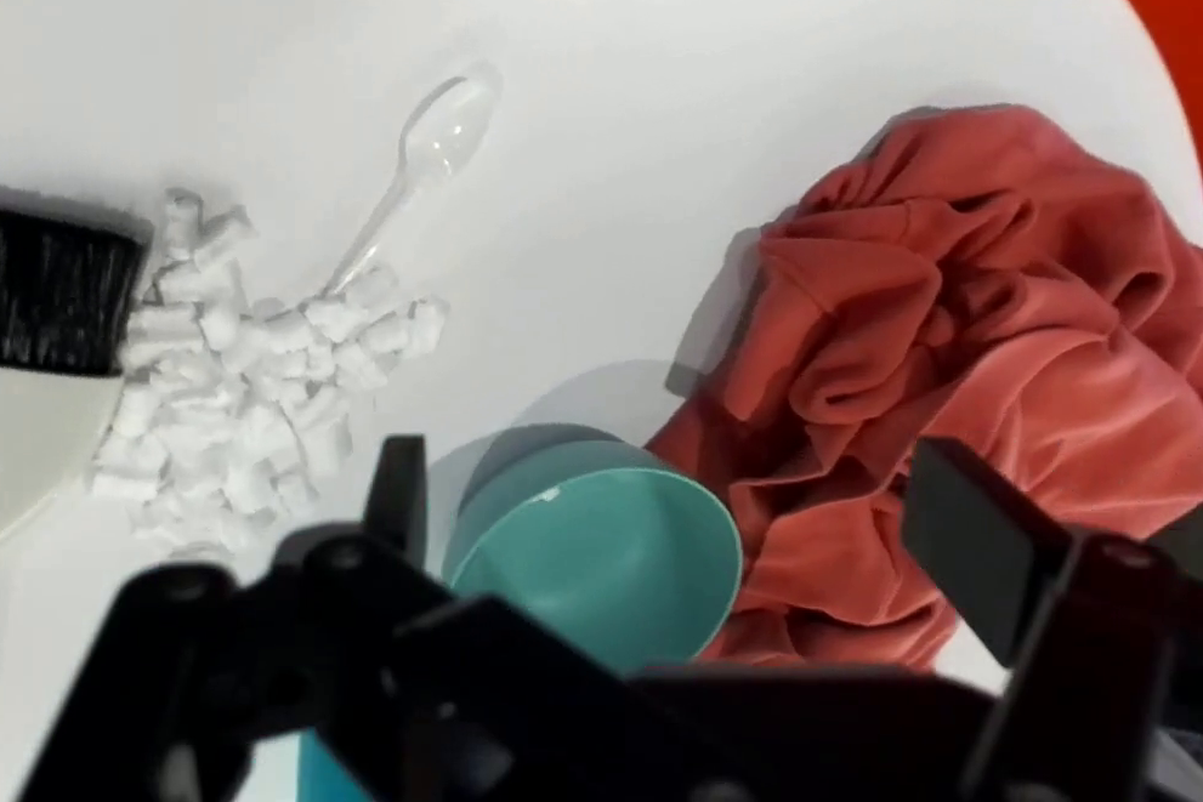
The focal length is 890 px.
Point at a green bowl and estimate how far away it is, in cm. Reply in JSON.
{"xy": [594, 536], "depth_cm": 55.2}
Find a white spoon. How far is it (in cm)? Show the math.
Position in the image: (448, 120)
Opposite edges: (339, 263), (486, 79)
Size in the image = sqrt((486 - 339)^2 + (263 - 79)^2) = 236 px
True size ≈ 10.9 cm
Depth = focal length * true size / size in the image = 890 * 10.9 / 236 = 41.1 cm
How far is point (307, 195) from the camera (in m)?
0.404
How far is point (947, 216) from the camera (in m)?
0.474
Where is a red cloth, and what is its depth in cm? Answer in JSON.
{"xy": [993, 308], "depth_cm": 46.5}
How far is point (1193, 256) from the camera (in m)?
0.543
